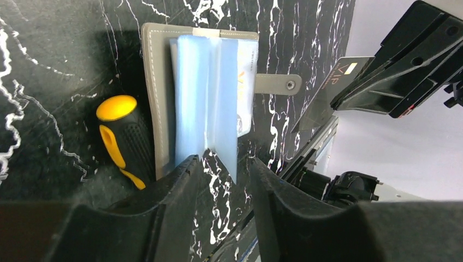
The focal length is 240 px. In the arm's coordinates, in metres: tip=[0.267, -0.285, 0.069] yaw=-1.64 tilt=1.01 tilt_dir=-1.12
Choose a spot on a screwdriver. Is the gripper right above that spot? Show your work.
Screwdriver: pixel (126, 136)
Spot straight below the gripper: (197, 150)
Error right in the picture: about -0.044 m
Error up in the picture: about 0.025 m
Picture right, in the arm's axes = (cos(yaw), sin(yaw)) = (cos(-1.64), sin(-1.64)) = (-0.069, -0.998)
Picture up, in the arm's axes = (-sin(yaw), cos(yaw)) = (0.998, -0.069)
Move = error right * picture right + error up * picture up = -0.044 * (-0.069, -0.998) + 0.025 * (0.998, -0.069) = (0.028, 0.042) m
New position = tip + move = (0.267, -0.285) + (0.028, 0.042) = (0.295, -0.243) m
Length of the move = sqrt(0.028^2 + 0.042^2) = 0.050 m
Lined up (within 0.02 m)? 0.050 >= 0.02, so no
